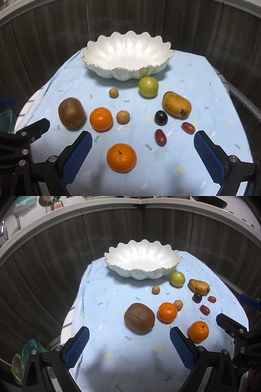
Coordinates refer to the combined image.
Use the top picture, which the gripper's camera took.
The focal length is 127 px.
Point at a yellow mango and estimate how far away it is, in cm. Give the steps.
Position in the image: (176, 105)
Edge pixels: (170, 115), (181, 96)
Apparent span = sqrt((181 - 170)^2 + (115 - 96)^2) = 22 px
True span ≈ 4.6 cm
Distance from the camera = focal length * true span / apparent span = 127 * 4.6 / 22 = 26.6 cm
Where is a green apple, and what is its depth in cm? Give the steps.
Position in the image: (148, 87)
Edge pixels: (148, 76), (148, 98)
Apparent span = 98 - 76 = 22 px
True span ≈ 5.0 cm
Distance from the camera = focal length * true span / apparent span = 127 * 5.0 / 22 = 28.9 cm
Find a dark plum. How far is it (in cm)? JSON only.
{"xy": [160, 117], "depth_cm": 23.9}
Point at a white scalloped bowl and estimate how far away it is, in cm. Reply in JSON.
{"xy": [126, 56], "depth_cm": 44.4}
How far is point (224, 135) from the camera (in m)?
0.22
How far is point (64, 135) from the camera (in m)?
0.21
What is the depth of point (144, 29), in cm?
67.6
